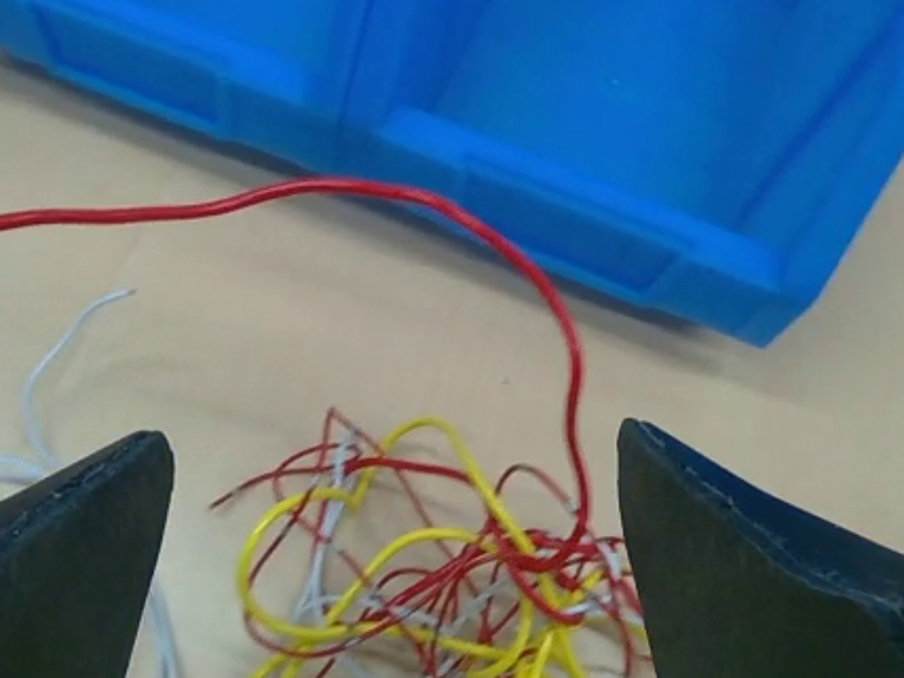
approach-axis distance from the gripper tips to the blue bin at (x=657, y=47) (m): 0.245
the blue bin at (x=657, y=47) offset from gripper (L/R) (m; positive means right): 0.109
